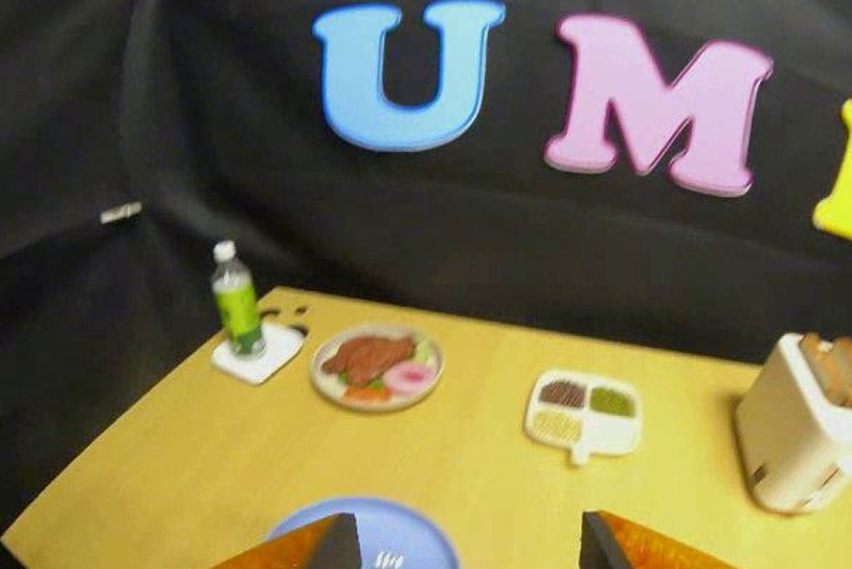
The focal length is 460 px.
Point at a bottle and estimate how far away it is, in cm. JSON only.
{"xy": [234, 301], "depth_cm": 65.3}
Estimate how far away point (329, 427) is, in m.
0.599
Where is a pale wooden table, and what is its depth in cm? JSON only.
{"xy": [485, 487], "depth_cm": 52.3}
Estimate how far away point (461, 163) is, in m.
0.742
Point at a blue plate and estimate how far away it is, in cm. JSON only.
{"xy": [413, 559], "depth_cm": 41.9}
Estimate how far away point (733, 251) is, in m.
0.732
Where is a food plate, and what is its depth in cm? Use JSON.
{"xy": [379, 366], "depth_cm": 69.8}
